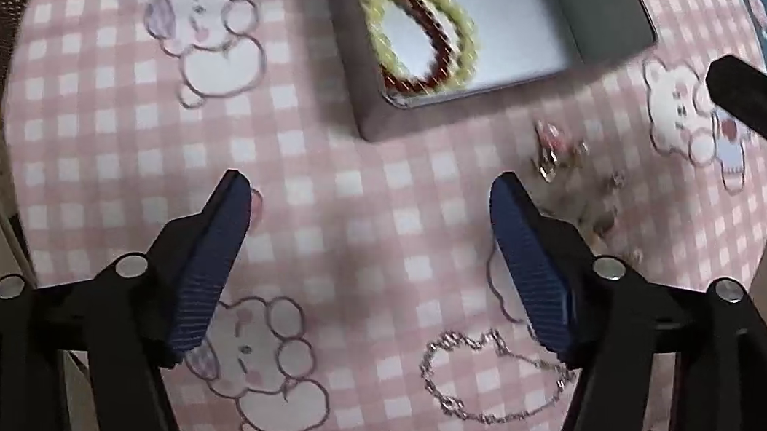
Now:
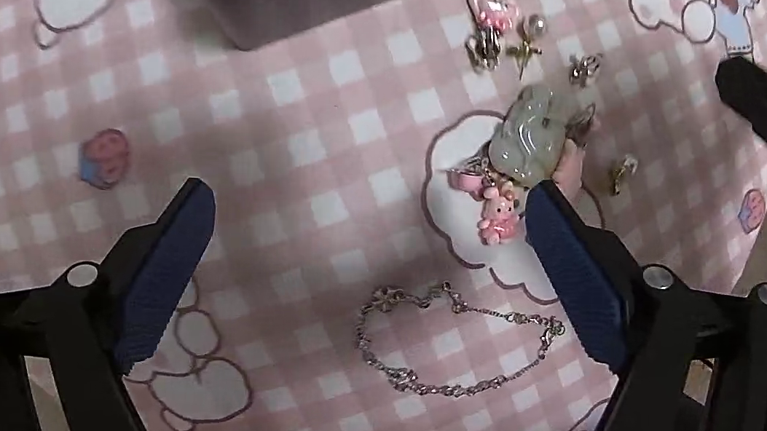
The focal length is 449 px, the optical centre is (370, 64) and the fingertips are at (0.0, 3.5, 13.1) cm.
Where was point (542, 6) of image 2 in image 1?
[587, 132]
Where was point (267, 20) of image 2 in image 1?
[394, 123]
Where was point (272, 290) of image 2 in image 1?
[366, 327]
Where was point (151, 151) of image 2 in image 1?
[281, 209]
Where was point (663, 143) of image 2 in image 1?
[664, 243]
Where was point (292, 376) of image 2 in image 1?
[365, 398]
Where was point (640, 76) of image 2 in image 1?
[652, 189]
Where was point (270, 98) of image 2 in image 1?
[385, 181]
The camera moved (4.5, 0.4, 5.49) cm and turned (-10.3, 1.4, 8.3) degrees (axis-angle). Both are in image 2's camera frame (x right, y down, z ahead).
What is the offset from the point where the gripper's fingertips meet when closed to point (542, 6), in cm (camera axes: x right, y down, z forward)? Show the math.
In image 1: (587, 132)
Lens distortion: too large to triangulate
Depth ≈ 18.7 cm
Right of the camera ≈ 7.6 cm
Down from the camera ≈ -2.6 cm
From the fingertips = (right, down, depth) - fingertips = (7.6, -2.6, 18.7) - (0.0, 3.5, 13.1) = (7.6, -6.1, 5.6) cm
Between the fingers? no
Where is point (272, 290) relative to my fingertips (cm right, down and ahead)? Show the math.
In image 1: (366, 327)
Lens distortion: too large to triangulate
Depth ≈ 15.0 cm
Right of the camera ≈ -3.7 cm
Down from the camera ≈ 8.4 cm
From the fingertips = (right, down, depth) - fingertips = (-3.7, 8.4, 15.0) - (0.0, 3.5, 13.1) = (-3.7, 4.9, 1.9) cm
Between the fingers? no
